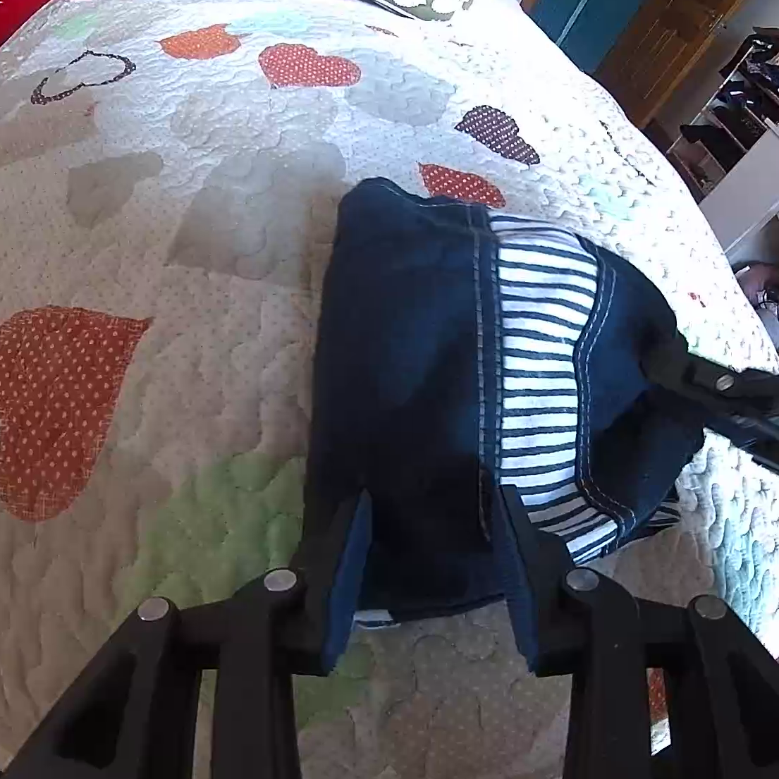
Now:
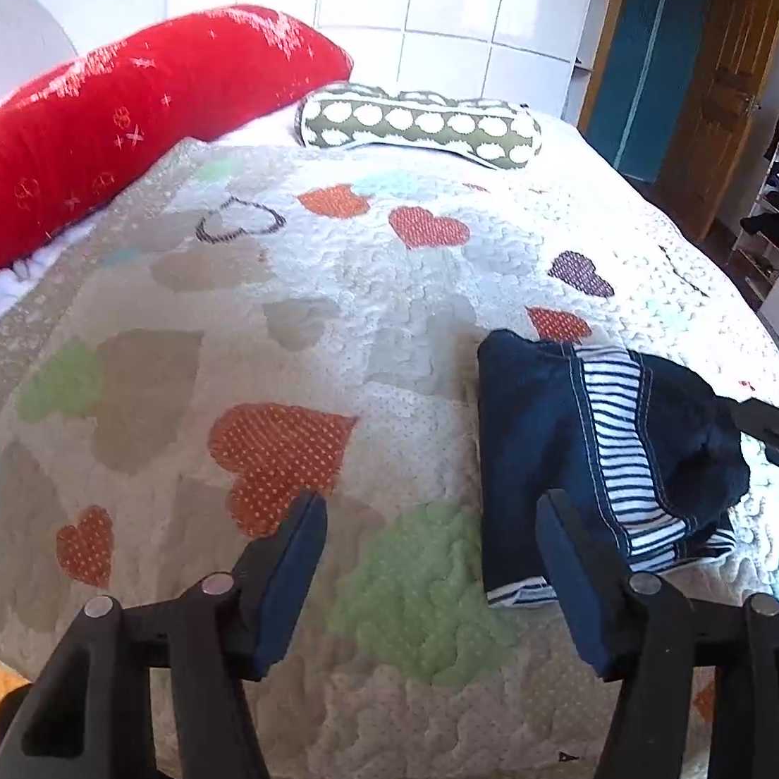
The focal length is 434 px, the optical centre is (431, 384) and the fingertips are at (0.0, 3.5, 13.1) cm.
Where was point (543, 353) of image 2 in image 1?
[435, 220]
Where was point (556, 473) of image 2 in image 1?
[434, 414]
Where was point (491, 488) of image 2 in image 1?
[327, 428]
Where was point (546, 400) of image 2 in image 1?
[425, 297]
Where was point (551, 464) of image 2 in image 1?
[427, 399]
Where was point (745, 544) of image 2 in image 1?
[688, 513]
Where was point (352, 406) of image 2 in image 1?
[145, 302]
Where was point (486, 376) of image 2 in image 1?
[341, 247]
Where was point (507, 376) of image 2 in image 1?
[372, 249]
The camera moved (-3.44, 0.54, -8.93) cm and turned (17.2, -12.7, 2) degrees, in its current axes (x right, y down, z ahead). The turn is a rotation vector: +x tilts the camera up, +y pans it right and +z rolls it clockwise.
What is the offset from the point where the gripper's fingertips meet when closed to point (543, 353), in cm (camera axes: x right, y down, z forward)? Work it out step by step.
In image 1: (435, 220)
Lens distortion: too large to triangulate
Depth ~ 24.8 cm
Right of the camera ~ 6.6 cm
Down from the camera ~ -1.8 cm
From the fingertips = (right, down, depth) - fingertips = (6.6, -1.8, 24.8) - (0.0, 3.5, 13.1) = (6.6, -5.3, 11.7) cm
Would the fingertips close on that exact spot? no
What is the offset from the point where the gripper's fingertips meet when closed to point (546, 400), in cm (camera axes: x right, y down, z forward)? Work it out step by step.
In image 1: (425, 297)
Lens distortion: small
Without the rotation = (425, 297) rotated by (-17.2, 12.7, -2) degrees = (522, 427)
Shift in y = 427 - 400 = 27 px
Pixels from centre = 427 - 384 = 43 px
Depth = (focal length * move down - pixels from centre * move ahead) / shift = (434 * 0.54 - 43 * (-8.93)) / 27 = (234.36 - (-383.99)) / 27 = 618.35 / 27 = 22.9 cm
Right of the camera = (x - centre x) * depth / focal length = (546 - 431) * 22.9 / 434 = 6.1 cm
Down from the camera = (y - centre y) * depth / focal length = (400 - 384) * 22.9 / 434 = 0.8 cm
From the fingertips = (right, down, depth) - fingertips = (6.1, 0.8, 22.9) - (0.0, 3.5, 13.1) = (6.1, -2.7, 9.8) cm
Would the fingertips close on that exact spot? no
